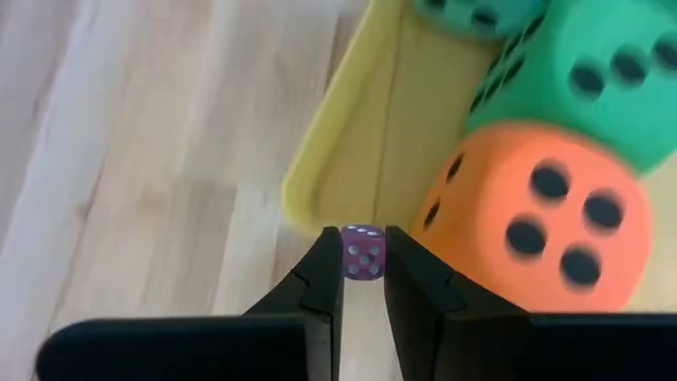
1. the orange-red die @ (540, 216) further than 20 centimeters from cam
no
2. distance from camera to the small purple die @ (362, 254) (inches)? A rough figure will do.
4 inches
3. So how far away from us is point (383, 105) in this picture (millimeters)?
233 millimeters
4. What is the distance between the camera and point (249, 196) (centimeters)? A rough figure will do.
22 centimeters
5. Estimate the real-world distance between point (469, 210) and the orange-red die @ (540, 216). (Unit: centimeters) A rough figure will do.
3 centimeters
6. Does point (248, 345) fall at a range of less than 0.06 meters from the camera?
yes
